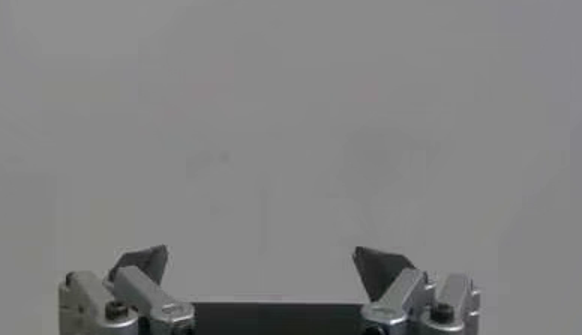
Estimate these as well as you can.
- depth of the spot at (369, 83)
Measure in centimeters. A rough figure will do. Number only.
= 43
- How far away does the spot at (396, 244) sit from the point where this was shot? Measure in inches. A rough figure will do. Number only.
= 17
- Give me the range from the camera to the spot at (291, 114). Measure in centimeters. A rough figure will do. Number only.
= 42
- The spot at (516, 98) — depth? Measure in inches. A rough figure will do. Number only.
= 16
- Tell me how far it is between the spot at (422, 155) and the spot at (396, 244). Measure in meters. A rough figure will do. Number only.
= 0.08
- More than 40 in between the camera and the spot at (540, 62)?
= Nope.
